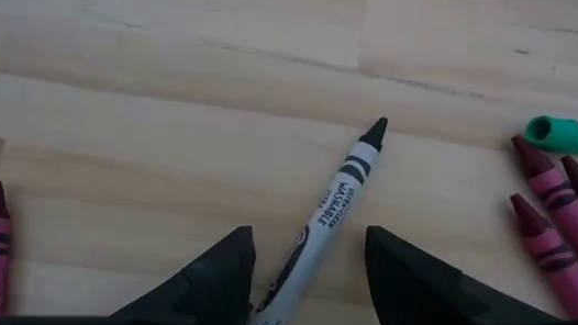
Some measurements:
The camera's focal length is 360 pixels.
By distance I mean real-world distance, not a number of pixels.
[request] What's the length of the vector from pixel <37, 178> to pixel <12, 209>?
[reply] approximately 1.1 centimeters
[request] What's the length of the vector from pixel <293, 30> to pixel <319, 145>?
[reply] approximately 4.0 centimeters
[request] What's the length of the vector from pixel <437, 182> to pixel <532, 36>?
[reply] approximately 6.3 centimeters
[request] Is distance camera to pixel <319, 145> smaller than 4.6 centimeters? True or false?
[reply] false
